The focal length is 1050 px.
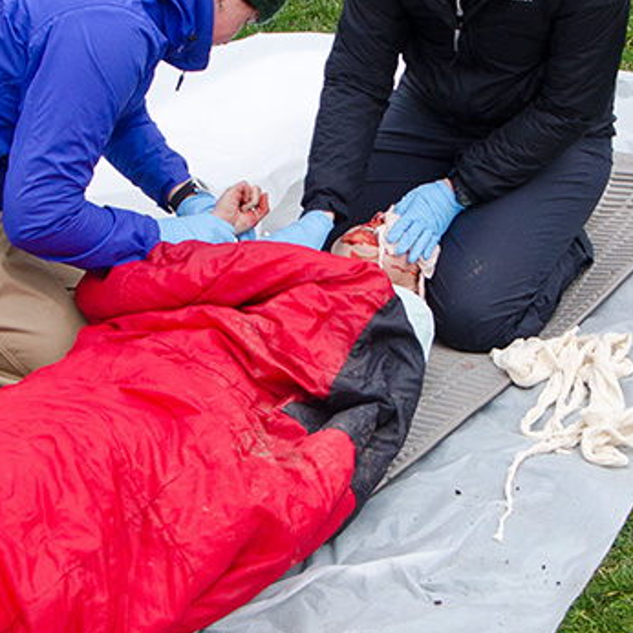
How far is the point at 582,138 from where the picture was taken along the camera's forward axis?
3.45m

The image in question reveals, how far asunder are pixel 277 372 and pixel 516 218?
1.16 meters

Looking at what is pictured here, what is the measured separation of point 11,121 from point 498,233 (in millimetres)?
1534

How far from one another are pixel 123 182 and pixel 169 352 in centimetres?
171

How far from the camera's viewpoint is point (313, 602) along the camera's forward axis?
8.08 feet

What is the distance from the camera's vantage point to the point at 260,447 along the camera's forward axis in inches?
95.9

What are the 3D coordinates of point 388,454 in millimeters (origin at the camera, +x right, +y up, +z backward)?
(182, -345, -2655)

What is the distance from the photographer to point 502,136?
11.0 feet

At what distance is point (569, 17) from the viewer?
10.0 feet

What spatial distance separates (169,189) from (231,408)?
1188 millimetres

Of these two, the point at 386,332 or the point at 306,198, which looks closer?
the point at 386,332

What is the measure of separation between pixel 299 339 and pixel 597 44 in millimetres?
1344

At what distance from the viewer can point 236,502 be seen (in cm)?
226

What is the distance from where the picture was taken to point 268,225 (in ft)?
13.3

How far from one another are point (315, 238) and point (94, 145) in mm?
879

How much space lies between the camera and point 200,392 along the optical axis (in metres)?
2.46

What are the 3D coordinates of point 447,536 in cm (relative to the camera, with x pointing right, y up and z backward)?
(32, -54, -260)

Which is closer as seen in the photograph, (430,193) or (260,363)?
(260,363)

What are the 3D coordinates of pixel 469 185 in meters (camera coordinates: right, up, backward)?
(0.50, 0.43, -3.39)

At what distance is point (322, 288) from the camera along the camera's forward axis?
108 inches
